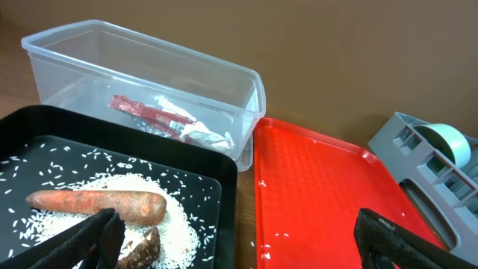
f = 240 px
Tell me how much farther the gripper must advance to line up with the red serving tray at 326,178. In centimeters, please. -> 28.5 cm
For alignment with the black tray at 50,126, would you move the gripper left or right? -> left
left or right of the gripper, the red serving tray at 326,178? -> right
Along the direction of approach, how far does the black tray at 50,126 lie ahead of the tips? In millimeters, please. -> 211 mm
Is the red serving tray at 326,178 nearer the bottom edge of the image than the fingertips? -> no
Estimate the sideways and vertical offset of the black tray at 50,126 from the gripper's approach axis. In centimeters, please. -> left: 24.3 cm / down: 5.4 cm
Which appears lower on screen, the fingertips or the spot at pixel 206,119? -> the fingertips
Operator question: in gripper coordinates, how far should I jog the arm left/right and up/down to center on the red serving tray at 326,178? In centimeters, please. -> right: 15.5 cm / down: 18.9 cm
